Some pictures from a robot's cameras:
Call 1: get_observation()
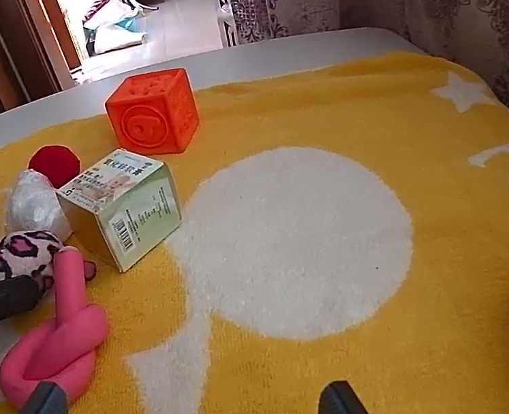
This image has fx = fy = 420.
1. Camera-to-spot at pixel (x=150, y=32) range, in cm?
~308.0 centimeters
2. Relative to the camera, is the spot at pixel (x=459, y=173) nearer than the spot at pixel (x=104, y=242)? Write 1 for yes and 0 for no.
0
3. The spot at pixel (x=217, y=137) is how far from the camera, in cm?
~32.9 centimeters
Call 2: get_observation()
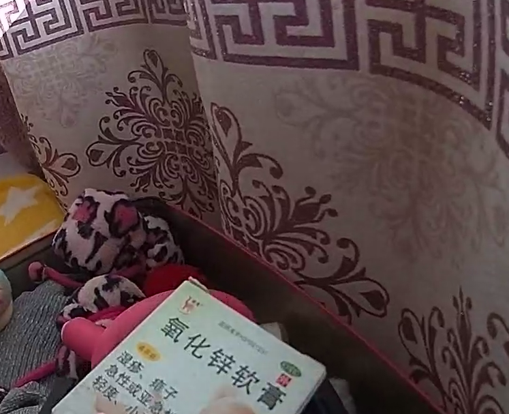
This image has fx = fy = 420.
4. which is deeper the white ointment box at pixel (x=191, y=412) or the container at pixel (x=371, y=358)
the container
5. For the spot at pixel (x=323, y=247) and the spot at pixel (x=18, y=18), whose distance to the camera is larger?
the spot at pixel (x=18, y=18)
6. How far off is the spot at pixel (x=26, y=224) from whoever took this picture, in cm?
~36.3 centimeters
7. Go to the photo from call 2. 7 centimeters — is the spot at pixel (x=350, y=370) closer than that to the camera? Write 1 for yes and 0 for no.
0
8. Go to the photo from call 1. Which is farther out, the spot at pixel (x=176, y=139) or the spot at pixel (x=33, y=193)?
the spot at pixel (x=176, y=139)
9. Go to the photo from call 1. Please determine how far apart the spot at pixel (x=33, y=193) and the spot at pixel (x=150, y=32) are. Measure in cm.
~323.3 centimeters
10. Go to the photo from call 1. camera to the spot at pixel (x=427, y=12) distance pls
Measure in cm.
~40.8 centimeters
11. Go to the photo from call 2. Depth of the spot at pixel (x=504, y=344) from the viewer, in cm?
~9.0 centimeters
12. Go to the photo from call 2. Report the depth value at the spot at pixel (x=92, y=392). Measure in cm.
~8.3 centimeters
